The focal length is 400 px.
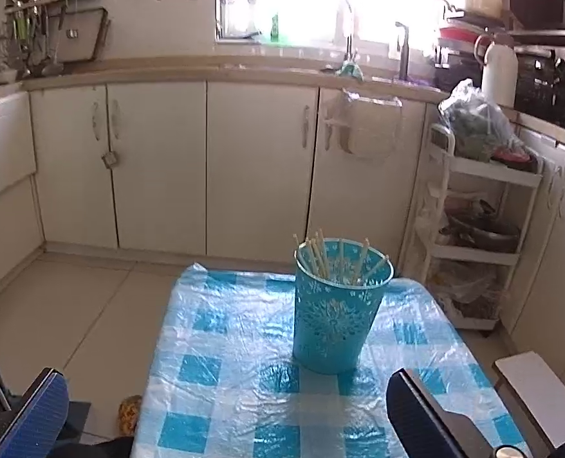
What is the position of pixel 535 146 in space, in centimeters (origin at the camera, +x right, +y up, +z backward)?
(84.5, 28.4, -110.1)

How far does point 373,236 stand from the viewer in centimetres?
143.3

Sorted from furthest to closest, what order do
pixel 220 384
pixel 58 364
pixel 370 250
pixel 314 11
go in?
1. pixel 314 11
2. pixel 58 364
3. pixel 370 250
4. pixel 220 384

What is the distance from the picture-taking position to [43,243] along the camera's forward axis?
1486 mm

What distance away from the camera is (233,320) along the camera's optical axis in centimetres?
62.4

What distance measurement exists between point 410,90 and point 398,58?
55.1 centimetres

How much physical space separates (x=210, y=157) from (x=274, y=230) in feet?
1.155

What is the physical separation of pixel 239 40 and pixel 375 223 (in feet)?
3.334

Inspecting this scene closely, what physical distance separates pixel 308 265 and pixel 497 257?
906 mm

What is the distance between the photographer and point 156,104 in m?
1.261

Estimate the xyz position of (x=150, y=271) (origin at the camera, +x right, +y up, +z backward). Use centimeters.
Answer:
(-51.7, -16.5, -149.4)

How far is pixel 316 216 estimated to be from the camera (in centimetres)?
141.3

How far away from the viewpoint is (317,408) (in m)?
0.474

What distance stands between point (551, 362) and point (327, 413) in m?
0.880

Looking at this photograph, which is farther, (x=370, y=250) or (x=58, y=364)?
(x=58, y=364)

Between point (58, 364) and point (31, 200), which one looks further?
point (31, 200)

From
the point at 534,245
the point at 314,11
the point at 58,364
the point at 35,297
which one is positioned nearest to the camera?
the point at 58,364

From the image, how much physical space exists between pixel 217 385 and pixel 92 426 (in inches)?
22.67

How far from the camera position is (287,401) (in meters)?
0.480

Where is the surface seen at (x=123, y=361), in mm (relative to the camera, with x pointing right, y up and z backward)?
(-458, -386, -1043)

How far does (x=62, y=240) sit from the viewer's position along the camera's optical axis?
4.911 feet

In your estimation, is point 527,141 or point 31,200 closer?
point 527,141

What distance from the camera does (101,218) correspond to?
1445 millimetres
